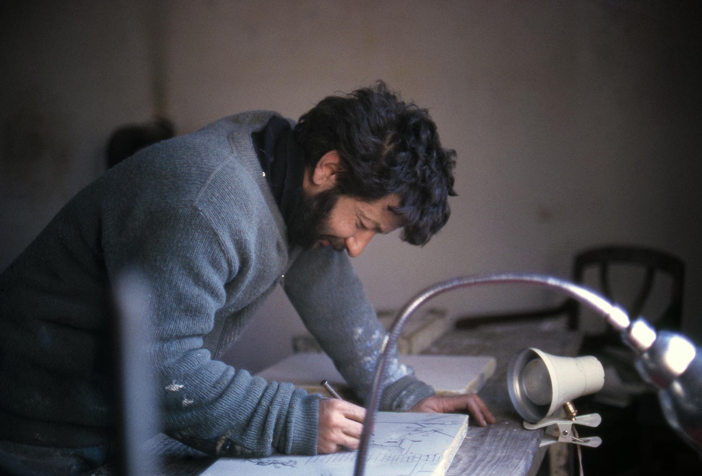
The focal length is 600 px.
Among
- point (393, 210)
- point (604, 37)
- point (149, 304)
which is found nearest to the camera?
point (149, 304)

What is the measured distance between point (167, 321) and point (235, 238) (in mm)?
188

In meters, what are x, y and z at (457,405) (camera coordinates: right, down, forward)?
(0.23, 0.36, 1.30)

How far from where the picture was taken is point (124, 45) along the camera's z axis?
335 centimetres

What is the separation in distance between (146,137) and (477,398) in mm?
2587

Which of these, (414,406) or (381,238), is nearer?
(414,406)

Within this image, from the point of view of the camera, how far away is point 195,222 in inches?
39.0

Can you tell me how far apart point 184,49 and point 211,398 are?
2929 millimetres

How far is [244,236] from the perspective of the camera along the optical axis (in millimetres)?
1074

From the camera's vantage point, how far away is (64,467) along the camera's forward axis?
42.1 inches

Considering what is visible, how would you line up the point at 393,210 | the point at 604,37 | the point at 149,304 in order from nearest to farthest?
1. the point at 149,304
2. the point at 393,210
3. the point at 604,37

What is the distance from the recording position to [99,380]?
1.10 m

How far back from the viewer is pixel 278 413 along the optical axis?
1.04 metres

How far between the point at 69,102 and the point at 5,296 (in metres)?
2.39

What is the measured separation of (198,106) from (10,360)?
2.63 metres

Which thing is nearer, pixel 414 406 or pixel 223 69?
pixel 414 406

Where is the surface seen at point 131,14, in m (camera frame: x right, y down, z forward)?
(-1.22, -1.25, 3.37)

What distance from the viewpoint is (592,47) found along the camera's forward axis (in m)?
3.05

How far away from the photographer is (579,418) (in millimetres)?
1173

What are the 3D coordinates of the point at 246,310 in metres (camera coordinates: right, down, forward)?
(-0.24, 0.17, 1.38)

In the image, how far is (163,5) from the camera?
3.45 meters

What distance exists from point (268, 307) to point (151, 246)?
255cm
